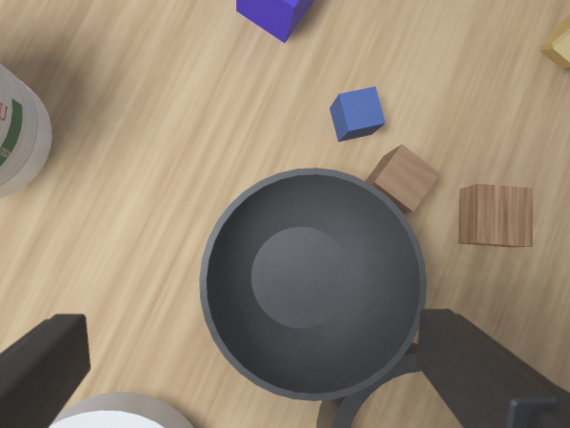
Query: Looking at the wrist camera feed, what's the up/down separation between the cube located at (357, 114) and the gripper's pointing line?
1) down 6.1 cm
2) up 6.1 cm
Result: 2) up 6.1 cm
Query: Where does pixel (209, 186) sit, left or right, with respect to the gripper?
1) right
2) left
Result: 2) left
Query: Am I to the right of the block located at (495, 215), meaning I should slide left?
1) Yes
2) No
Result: 2) No
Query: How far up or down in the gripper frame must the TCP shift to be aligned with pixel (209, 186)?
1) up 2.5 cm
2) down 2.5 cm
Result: 1) up 2.5 cm
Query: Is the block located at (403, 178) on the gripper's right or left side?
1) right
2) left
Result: 1) right
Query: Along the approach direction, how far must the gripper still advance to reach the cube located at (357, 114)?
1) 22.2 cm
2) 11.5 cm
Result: 2) 11.5 cm
